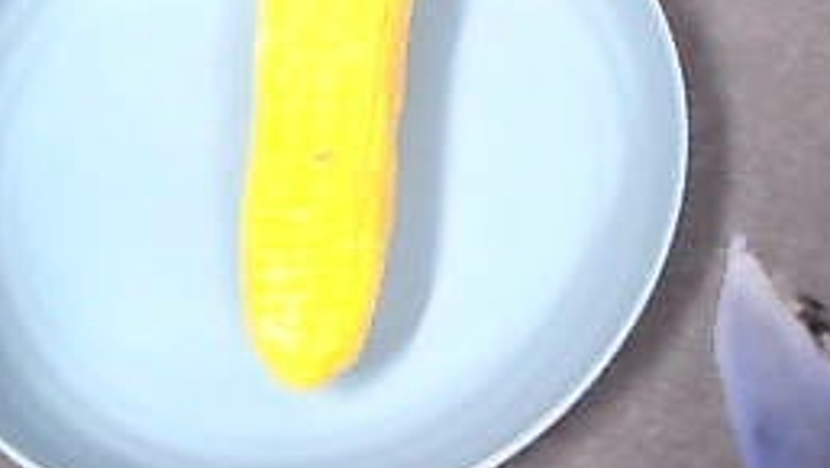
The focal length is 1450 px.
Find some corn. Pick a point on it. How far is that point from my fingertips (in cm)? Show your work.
Where the fingertips would meet: pixel (228, 317), depth ≈ 13.4 cm
Corn: pixel (331, 121), depth ≈ 34.4 cm
Forward = object depth − fingertip depth = 34.4 − 13.4 = 21.0 cm
Right of the fingertips ≈ 2.4 cm
Down from the fingertips ≈ -0.6 cm
Distance = √(forward² + right² + down²) = √(21.0² + 2.4² + (-0.6)²) = 21.1 cm
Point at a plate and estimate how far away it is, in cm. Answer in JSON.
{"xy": [111, 234], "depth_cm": 37.3}
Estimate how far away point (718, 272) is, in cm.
34.0
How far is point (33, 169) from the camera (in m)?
0.387
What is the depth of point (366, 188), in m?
0.338
